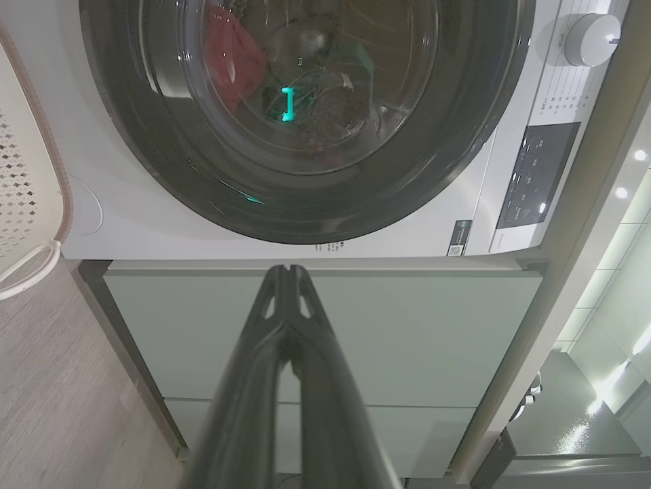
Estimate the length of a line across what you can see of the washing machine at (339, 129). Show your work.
Real size ~ 71.4 cm
Edges: (64, 129), (584, 129)
Size in pixels = 584 - 64 = 520 px
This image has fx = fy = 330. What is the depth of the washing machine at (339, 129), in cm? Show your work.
Distance from the camera = focal length * real size / size in pixels = 330 * 71.4 / 520 = 45.3 cm
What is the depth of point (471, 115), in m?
0.39
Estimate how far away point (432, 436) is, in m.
0.84
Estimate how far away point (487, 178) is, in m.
0.45
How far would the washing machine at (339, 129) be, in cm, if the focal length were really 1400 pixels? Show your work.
Distance from the camera = focal length * real size / size in pixels = 1400 * 71.4 / 520 = 192.2 cm
